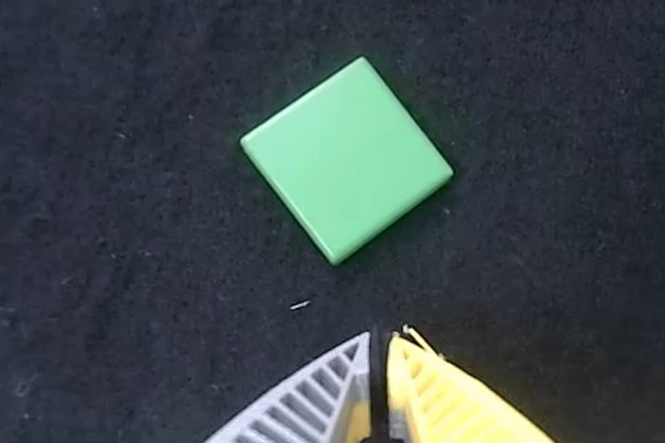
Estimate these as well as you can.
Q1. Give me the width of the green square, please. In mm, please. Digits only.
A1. 35

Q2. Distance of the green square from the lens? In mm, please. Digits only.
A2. 144

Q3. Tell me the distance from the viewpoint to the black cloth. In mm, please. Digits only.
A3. 149

